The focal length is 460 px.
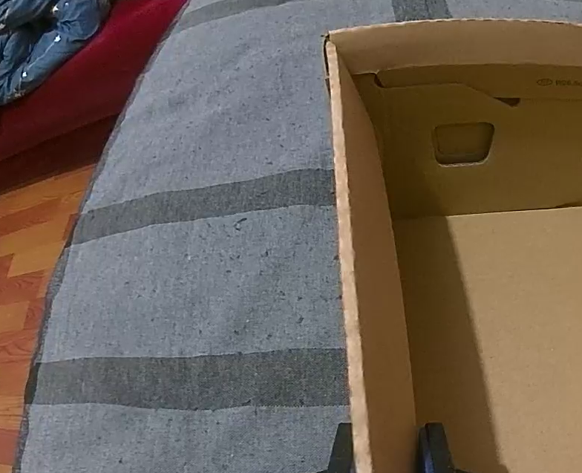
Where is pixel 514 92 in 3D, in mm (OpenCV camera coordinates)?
(94, -68, 178)

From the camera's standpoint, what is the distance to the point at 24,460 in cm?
21.4

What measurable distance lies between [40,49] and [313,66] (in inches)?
42.34

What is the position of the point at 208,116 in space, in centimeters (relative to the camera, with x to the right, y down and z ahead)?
(-6.6, -9.4, 34.4)

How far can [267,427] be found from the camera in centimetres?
19.0

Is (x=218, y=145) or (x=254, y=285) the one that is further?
(x=218, y=145)

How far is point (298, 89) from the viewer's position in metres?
0.337

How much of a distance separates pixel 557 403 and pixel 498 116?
0.133 m

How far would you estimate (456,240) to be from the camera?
22.7 centimetres

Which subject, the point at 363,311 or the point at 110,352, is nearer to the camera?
the point at 363,311

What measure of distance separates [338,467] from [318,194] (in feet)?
0.632

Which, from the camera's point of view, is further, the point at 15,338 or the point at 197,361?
the point at 15,338

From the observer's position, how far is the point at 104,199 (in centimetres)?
32.1

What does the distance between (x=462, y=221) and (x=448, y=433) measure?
115mm

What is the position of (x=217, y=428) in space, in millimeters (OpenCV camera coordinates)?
(-37, 85, 195)

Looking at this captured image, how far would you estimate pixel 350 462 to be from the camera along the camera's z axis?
88 mm

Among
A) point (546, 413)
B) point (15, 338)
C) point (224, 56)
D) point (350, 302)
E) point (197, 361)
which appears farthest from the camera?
point (15, 338)

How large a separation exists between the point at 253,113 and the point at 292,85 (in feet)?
0.128

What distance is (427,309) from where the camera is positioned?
0.679 feet

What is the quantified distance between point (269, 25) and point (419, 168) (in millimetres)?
286

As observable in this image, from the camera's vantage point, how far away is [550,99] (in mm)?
179

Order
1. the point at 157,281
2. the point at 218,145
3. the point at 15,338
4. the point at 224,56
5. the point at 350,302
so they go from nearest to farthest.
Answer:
the point at 350,302
the point at 157,281
the point at 218,145
the point at 224,56
the point at 15,338

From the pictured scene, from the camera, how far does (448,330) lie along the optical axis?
198 millimetres
